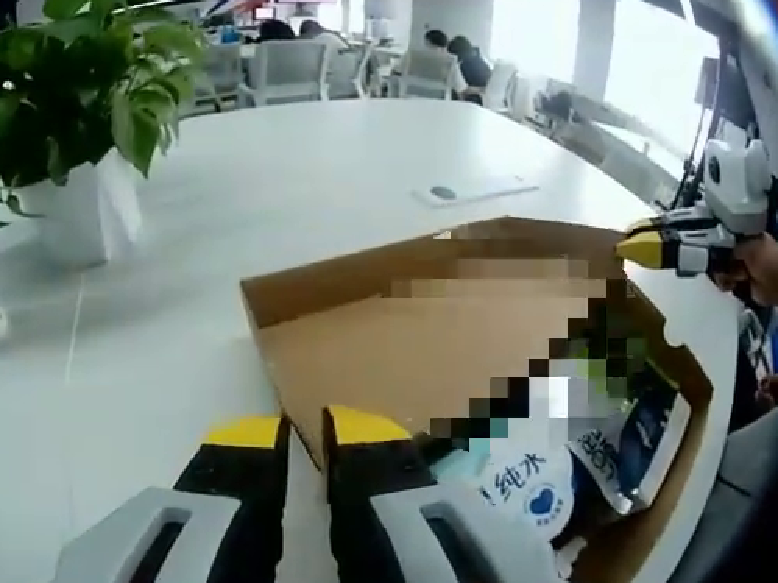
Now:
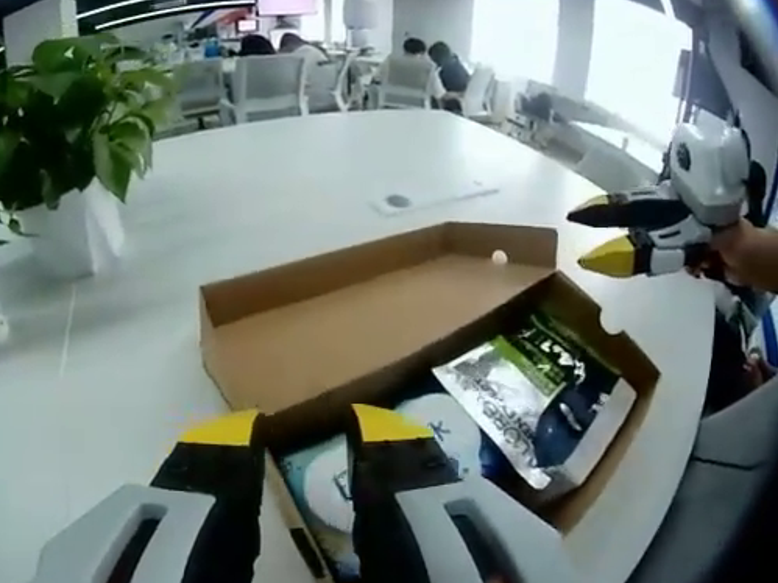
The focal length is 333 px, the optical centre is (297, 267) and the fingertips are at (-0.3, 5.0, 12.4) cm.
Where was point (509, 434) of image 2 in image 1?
[596, 457]
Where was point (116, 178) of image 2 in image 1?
[137, 148]
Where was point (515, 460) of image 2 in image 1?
[603, 485]
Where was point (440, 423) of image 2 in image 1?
[533, 449]
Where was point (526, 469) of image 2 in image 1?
[613, 495]
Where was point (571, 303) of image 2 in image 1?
[637, 312]
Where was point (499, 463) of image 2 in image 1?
[589, 488]
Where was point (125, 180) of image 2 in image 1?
[148, 151]
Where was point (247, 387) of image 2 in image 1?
[297, 394]
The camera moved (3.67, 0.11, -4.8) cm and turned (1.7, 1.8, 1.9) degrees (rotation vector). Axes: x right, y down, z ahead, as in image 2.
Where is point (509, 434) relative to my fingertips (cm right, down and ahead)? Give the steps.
Match in image 1: (596, 457)
Lens distortion: too large to triangulate
Estimated depth ~ 15.4 cm
Right of the camera ~ 13.0 cm
Down from the camera ~ 10.3 cm
From the fingertips = (right, down, depth) - fingertips = (13.0, 10.3, 15.4) - (-0.3, 5.0, 12.4) = (13.3, 5.3, 3.0) cm
Between the fingers? no
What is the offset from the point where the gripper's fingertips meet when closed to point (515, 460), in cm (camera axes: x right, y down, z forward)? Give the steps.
Match in image 1: (603, 485)
Lens distortion: too large to triangulate
Estimated depth ~ 13.9 cm
Right of the camera ~ 12.8 cm
Down from the camera ~ 11.4 cm
From the fingertips = (right, down, depth) - fingertips = (12.8, 11.4, 13.9) - (-0.3, 5.0, 12.4) = (13.1, 6.4, 1.5) cm
Between the fingers? no
